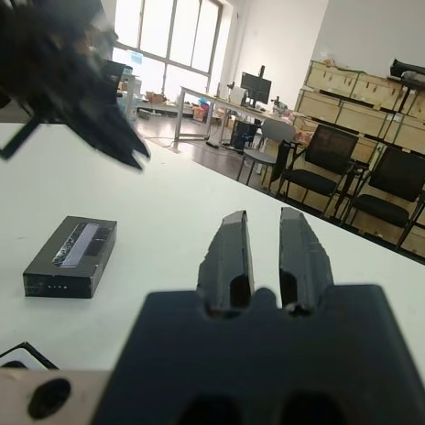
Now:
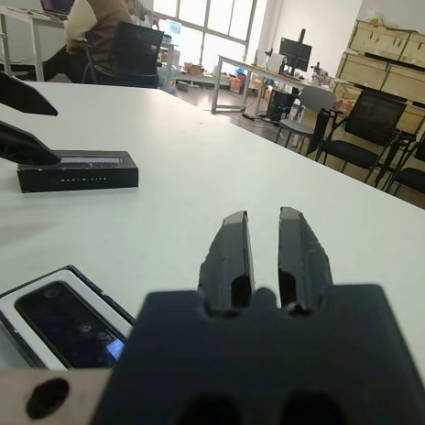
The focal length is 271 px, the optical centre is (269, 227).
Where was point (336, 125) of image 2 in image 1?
[297, 155]
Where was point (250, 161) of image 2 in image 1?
[213, 203]
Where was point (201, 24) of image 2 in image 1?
[164, 55]
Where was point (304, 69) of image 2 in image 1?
[265, 101]
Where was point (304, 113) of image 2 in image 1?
[266, 143]
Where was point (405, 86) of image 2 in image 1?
[356, 120]
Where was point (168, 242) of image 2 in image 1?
[129, 301]
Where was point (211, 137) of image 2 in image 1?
[173, 178]
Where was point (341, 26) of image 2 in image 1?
[297, 64]
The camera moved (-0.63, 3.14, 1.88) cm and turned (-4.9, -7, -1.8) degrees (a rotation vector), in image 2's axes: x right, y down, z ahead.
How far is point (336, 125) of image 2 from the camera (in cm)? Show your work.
Match in image 1: (297, 155)
Lens distortion: small
Corrected for the turn = (297, 155) rotated by (4.9, 7, 1.8) degrees = (335, 129)
Shift in y = 129 - 125 = 4 px, too small to triangulate
Depth by eye ≈ 266.5 cm
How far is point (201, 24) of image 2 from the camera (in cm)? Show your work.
Match in image 1: (164, 55)
Lens distortion: small
Corrected for the turn = (164, 55) rotated by (4.9, 7, 1.8) degrees = (201, 25)
Shift in y = 25 - 24 = 1 px, too small to triangulate
Depth by eye ≈ 447.9 cm
